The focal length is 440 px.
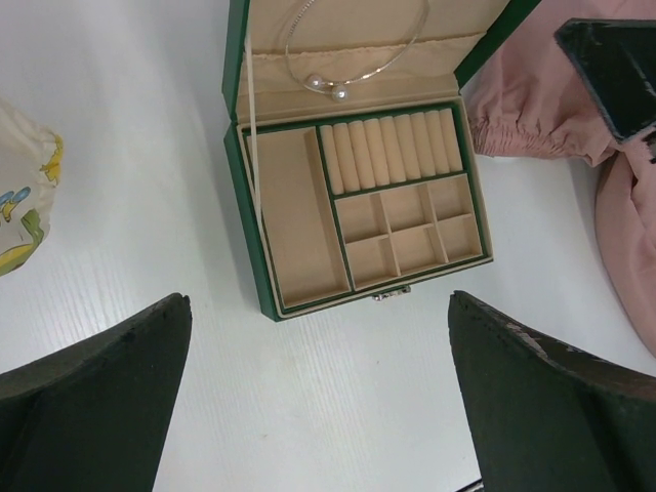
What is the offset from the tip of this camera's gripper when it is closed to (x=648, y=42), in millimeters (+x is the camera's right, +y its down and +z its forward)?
(168, -124, 78)

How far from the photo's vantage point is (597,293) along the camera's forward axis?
1.852 feet

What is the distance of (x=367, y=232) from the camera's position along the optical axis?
1.338 ft

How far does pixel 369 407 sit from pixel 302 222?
0.210 m

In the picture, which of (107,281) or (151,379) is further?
(107,281)

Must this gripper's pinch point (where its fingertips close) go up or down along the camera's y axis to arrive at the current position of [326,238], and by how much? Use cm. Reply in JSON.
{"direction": "up", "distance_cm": 2.6}

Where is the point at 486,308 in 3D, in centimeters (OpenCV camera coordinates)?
(4.3, 1.7, 12.0)

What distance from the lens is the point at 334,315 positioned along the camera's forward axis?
44.7cm

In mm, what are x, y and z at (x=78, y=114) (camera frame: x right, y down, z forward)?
(-214, -113, 374)

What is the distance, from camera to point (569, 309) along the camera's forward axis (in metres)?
0.549

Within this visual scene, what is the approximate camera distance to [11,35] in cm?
35.9

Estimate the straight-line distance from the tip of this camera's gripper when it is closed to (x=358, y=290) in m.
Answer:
0.245

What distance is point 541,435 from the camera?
85mm

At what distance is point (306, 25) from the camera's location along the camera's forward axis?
0.997 ft

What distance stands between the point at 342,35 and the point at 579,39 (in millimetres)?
157

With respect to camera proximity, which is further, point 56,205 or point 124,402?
point 56,205

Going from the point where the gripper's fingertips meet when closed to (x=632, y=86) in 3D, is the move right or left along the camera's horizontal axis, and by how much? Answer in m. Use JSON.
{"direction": "right", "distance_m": 0.166}

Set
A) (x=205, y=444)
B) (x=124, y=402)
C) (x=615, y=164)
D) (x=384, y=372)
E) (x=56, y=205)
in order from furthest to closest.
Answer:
(x=615, y=164) > (x=384, y=372) > (x=205, y=444) > (x=56, y=205) > (x=124, y=402)

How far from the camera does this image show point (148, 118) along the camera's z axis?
39.3 cm

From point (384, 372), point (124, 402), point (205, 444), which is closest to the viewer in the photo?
point (124, 402)

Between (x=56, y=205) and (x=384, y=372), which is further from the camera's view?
(x=384, y=372)

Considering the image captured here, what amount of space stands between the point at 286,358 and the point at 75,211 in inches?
9.06

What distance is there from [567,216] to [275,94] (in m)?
0.397

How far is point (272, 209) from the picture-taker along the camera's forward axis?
382mm

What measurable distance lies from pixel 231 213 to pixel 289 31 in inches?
6.86

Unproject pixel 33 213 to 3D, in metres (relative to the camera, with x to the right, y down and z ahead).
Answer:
(-0.168, -0.018, 0.249)

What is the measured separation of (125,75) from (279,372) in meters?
0.306
